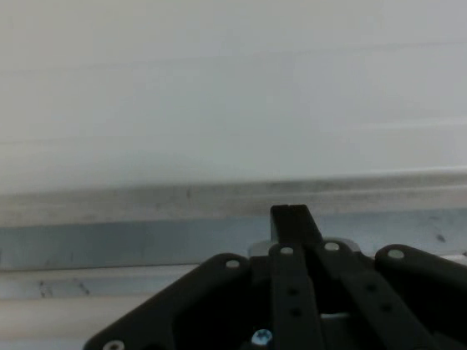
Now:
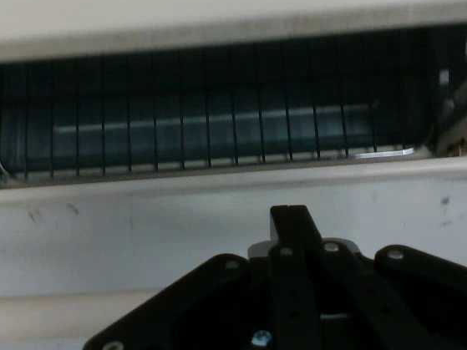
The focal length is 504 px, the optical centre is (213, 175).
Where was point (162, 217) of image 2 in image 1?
hidden
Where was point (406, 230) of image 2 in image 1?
hidden
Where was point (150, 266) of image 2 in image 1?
out of view
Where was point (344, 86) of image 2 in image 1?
hidden
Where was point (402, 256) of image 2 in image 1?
on the gripper
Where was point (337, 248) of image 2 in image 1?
on the gripper
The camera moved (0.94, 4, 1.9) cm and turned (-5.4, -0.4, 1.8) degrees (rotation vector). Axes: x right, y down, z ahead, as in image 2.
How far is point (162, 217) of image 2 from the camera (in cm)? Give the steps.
Same point in image 1: hidden, so can't triangulate
Estimated depth ≈ 49.4 cm
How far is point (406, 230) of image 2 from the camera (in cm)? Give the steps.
Same point in image 1: hidden, so can't triangulate
Estimated depth ≈ 46.3 cm
